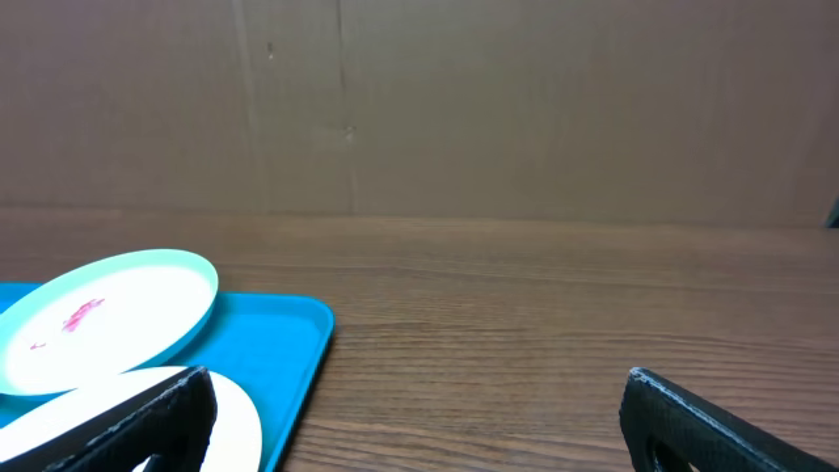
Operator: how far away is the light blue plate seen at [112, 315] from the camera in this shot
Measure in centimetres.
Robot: Around 40.2 centimetres
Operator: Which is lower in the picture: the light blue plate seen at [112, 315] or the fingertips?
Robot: The fingertips
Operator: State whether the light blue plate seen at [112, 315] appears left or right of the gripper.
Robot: Left
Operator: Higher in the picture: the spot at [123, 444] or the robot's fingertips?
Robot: The robot's fingertips
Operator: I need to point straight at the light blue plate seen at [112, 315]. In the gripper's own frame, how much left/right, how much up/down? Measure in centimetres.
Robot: 29.2 centimetres to the left, 16.6 centimetres down
